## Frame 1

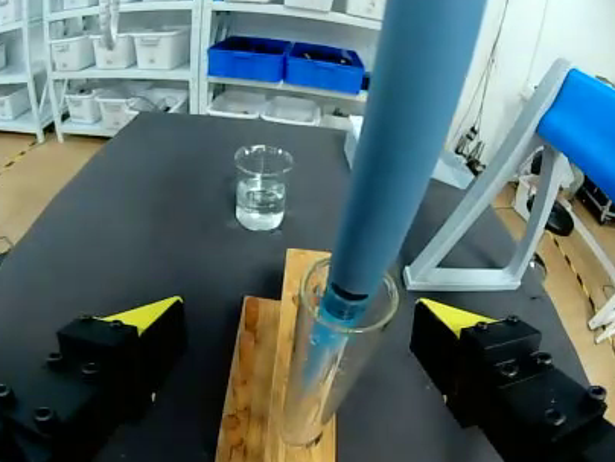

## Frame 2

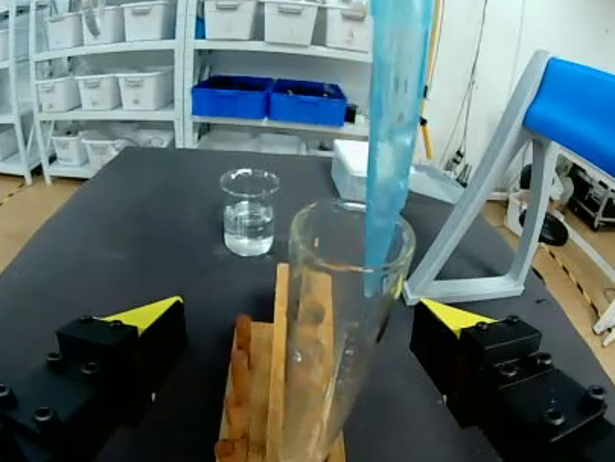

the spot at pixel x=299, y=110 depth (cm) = 161.0
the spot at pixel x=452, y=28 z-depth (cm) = 183.6
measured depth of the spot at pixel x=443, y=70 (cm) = 201.9
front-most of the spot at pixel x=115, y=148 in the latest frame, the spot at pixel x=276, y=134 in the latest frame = spot at pixel x=115, y=148 in the latest frame
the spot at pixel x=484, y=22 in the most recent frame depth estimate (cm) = 180.5
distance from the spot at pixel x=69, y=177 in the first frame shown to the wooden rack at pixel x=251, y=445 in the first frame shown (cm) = 200.8
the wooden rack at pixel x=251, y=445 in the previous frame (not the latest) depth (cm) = 18.6
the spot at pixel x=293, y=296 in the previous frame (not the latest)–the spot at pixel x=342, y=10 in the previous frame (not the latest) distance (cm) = 170.5
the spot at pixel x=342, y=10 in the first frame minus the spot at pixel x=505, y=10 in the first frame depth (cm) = -22.0
